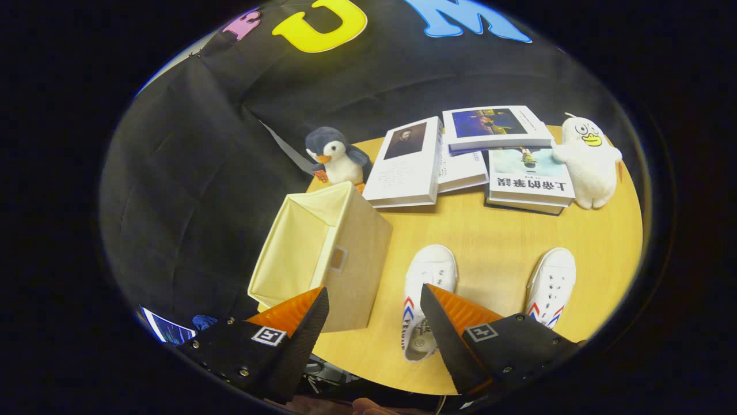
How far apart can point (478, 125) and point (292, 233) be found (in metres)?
0.467

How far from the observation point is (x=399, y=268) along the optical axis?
344 mm

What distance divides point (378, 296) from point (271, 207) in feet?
2.809

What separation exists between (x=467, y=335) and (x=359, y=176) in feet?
1.531

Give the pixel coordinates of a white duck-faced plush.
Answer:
(587, 161)

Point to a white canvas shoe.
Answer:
(430, 265)

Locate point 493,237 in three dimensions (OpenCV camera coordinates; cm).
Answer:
(21.7, 5.6, 28.2)

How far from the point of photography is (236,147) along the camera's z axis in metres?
0.678

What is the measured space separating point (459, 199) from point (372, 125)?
0.495 meters

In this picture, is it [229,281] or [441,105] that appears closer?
[441,105]

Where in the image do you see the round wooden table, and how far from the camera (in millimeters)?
(489,230), 292 millimeters

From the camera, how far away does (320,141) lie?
1.276 feet

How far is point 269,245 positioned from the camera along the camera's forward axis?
0.335m

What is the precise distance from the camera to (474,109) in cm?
30.9

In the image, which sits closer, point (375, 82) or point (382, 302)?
point (382, 302)

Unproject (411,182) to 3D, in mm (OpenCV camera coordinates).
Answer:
(68, -57, 325)

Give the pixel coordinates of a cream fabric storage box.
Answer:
(328, 253)

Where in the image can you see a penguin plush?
(336, 155)

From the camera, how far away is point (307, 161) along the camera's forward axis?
3.615 ft

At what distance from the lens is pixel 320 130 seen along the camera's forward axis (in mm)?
391

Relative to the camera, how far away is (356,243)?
282 mm
